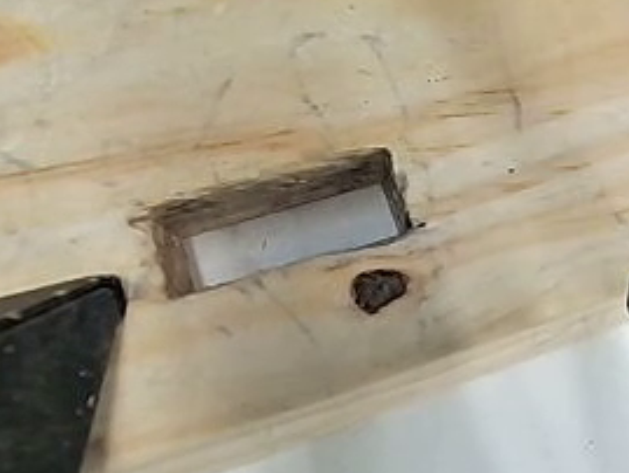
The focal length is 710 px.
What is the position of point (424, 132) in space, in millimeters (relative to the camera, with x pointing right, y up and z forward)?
(19, 18, 121)

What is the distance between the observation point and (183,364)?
10.8 centimetres

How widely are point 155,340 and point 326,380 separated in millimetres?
27

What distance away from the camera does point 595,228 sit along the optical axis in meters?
0.116

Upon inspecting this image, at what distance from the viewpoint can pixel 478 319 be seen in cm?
11.2

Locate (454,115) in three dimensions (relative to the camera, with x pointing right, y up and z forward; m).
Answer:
(0.024, 0.021, 0.123)

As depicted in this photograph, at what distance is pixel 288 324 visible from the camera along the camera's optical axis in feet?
0.363

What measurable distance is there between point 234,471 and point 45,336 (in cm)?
4.0

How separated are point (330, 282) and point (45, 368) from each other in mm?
46

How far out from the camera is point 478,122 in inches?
4.82

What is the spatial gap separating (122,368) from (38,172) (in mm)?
33

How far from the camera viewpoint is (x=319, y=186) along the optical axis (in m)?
0.118

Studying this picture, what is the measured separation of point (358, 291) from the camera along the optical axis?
0.369 ft

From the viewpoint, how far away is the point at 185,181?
116 mm

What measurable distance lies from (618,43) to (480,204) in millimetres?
42

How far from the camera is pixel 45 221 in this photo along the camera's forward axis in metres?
0.110

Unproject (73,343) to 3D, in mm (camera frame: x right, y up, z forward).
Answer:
(-29, -13, 88)

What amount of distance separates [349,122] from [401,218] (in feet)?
0.062
